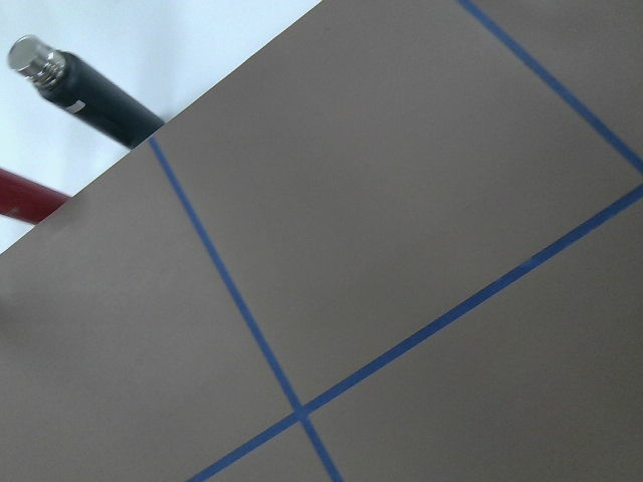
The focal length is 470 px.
For this image, determine the depth of point column 364, row 97. Reply in plain English.
Answer:
I'd estimate 0.529 meters.
For this image, determine the depth of point column 492, row 180. Reply in plain English.
Answer:
I'd estimate 0.463 meters.
For this image, determine the depth of point column 248, row 147. Reply in plain English.
Answer:
I'd estimate 0.561 meters.
For this image, determine the depth of point column 468, row 51. Reply in plain English.
Answer:
I'd estimate 0.503 meters.
